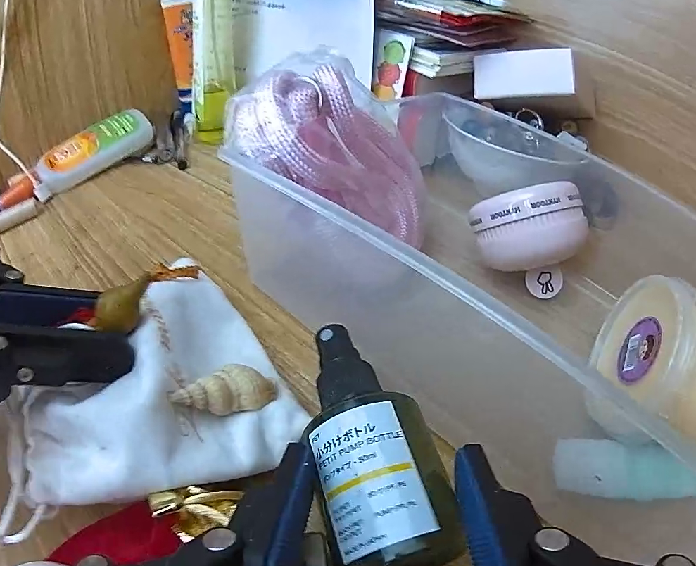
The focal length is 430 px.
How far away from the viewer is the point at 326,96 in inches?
6.77

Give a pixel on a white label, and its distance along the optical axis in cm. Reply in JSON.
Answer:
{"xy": [378, 481], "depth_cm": 10.2}

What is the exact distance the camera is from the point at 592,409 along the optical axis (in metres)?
0.092

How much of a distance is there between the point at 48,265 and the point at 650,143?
430mm

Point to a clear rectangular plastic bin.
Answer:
(528, 367)

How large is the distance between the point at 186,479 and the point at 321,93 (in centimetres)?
15.3

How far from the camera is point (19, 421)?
109 mm

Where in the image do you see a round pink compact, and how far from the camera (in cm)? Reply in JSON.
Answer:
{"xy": [528, 224], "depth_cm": 18.9}

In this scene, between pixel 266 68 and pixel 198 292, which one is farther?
pixel 266 68

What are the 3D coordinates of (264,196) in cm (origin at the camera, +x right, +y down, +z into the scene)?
(-3.2, -3.4, 16.5)

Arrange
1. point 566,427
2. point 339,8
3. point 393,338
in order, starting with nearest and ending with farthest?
point 566,427, point 393,338, point 339,8

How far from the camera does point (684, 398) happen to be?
110 mm

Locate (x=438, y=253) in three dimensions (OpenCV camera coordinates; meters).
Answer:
(0.052, -0.018, 0.249)

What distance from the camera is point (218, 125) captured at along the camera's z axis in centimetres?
35.6

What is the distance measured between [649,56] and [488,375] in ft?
0.942

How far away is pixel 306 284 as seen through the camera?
178mm

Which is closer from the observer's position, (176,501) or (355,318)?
(176,501)

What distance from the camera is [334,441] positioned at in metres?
0.113

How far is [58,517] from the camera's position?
12.1 centimetres

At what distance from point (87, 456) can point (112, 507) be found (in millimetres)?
33
